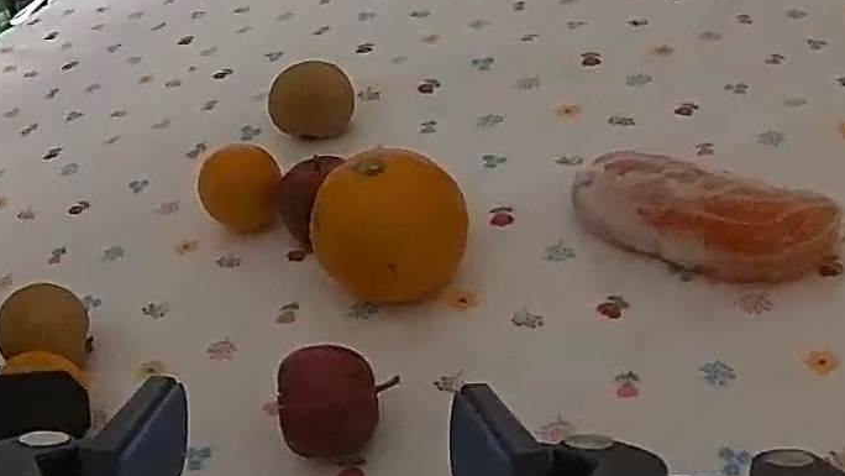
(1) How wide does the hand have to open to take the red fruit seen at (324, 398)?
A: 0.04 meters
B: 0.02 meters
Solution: B
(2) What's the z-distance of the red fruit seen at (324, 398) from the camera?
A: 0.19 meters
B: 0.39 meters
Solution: A
